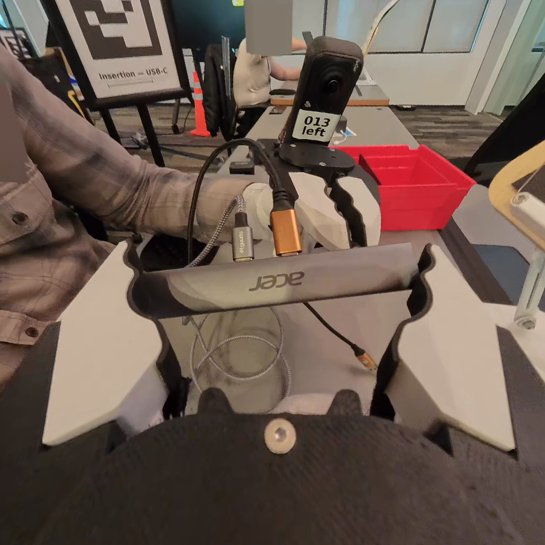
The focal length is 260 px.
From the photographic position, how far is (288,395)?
0.29 metres

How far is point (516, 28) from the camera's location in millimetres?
3181

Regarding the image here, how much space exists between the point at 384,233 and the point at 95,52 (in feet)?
2.35

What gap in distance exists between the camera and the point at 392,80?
4015 millimetres

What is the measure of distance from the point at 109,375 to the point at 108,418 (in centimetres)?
1.1

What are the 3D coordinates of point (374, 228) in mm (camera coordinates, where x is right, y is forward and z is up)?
(69, 170, 30)

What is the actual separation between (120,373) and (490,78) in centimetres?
559.7

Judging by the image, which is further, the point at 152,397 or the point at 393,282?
the point at 393,282

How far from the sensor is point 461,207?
1.840ft

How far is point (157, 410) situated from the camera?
0.234 ft

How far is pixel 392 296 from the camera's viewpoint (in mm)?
386

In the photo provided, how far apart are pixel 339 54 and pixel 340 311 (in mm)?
291

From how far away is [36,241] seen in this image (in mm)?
301

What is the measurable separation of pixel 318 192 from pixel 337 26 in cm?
518.5

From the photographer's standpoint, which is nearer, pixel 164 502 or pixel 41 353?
pixel 164 502

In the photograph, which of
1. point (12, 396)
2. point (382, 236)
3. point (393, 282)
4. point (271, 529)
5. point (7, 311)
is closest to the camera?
point (271, 529)

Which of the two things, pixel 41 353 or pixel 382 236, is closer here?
pixel 41 353

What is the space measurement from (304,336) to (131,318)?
0.935ft

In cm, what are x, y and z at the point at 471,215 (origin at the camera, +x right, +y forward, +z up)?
(42.9, 53.5, 12.4)

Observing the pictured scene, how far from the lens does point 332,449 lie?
49 millimetres

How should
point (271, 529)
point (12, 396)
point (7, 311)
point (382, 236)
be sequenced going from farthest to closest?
point (382, 236), point (7, 311), point (12, 396), point (271, 529)

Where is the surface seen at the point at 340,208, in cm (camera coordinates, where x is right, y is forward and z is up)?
(5.6, 20.5, 5.2)

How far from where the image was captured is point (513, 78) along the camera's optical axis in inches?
139.13
